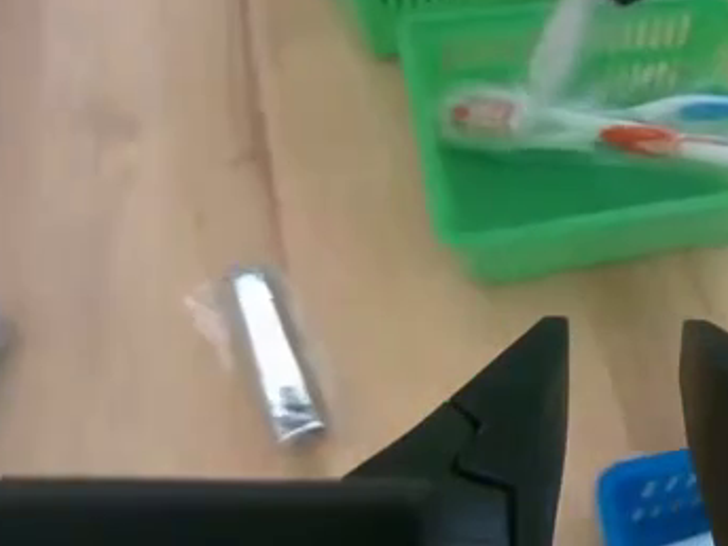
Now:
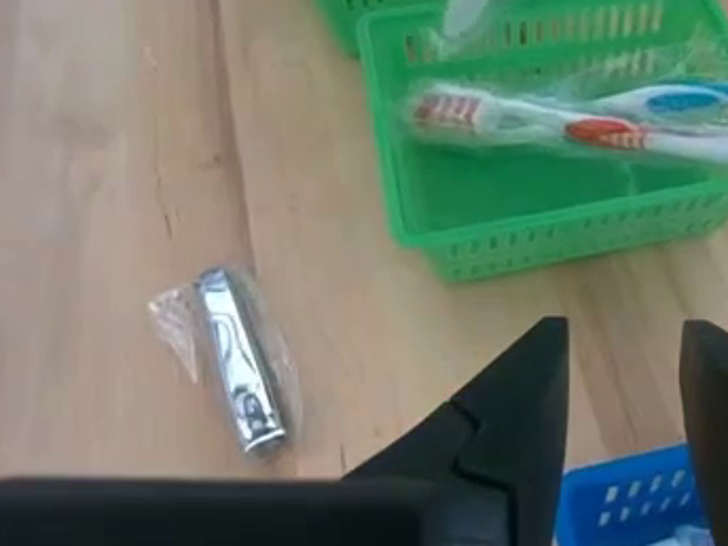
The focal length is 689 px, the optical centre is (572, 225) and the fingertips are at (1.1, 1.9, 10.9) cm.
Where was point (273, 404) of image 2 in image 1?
[310, 397]
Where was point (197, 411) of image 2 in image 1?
[234, 403]
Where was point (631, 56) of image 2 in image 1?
[657, 67]
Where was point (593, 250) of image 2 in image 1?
[625, 255]
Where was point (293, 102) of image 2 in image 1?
[324, 102]
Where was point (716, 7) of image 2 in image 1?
out of view
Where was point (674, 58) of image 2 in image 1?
[700, 71]
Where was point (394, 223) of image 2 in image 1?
[437, 222]
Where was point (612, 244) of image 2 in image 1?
[643, 249]
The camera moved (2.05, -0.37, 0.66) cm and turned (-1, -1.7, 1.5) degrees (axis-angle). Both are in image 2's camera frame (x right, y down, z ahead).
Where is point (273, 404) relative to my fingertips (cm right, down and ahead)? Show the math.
Same point in image 1: (310, 397)
Lens distortion: small
Corrected for the turn = (310, 397) rotated by (1, 1.7, -1.5) degrees = (339, 389)
Parallax in x = 339 − 273 = 66 px
Pixels from centre = 339 − 572 = -233 px
Depth = (focal length × move right − pixels from centre × move ahead) ÷ parallax = (689 × 2.05 − (-233) × 0.66) ÷ 66 = (1412.45 − (-153.78)) ÷ 66 = 1566.23 ÷ 66 = 23.7 cm
Right of the camera = (x − centre x) × depth ÷ focal length = (273 − 572) × 23.7 ÷ 689 = -10.3 cm
Down from the camera = (y − centre y) × depth ÷ focal length = (404 − 225) × 23.7 ÷ 689 = 6.2 cm
Offset = (right, down, depth) − fingertips = (-10.3, 6.2, 23.7) − (1.1, 1.9, 10.9) = (-11.4, 4.3, 12.8) cm
Is that point where the fingertips would close? no
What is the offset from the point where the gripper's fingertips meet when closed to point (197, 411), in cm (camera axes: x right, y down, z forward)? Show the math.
Same point in image 1: (234, 403)
Lens distortion: small
Corrected for the turn = (234, 403) rotated by (1, 1.7, -1.5) degrees = (265, 396)
Parallax in x = 265 − 197 = 68 px
Pixels from centre = 265 − 572 = -307 px
Depth = (focal length × move right − pixels from centre × move ahead) ÷ parallax = (689 × 2.05 − (-307) × 0.66) ÷ 68 = (1412.45 − (-202.62)) ÷ 68 = 1615.07 ÷ 68 = 23.8 cm
Right of the camera = (x − centre x) × depth ÷ focal length = (197 − 572) × 23.8 ÷ 689 = -13.0 cm
Down from the camera = (y − centre y) × depth ÷ focal length = (411 − 225) × 23.8 ÷ 689 = 6.4 cm
Offset = (right, down, depth) − fingertips = (-13.0, 6.4, 23.8) − (1.1, 1.9, 10.9) = (-14.1, 4.5, 12.9) cm
Is that point where the fingertips would close? no
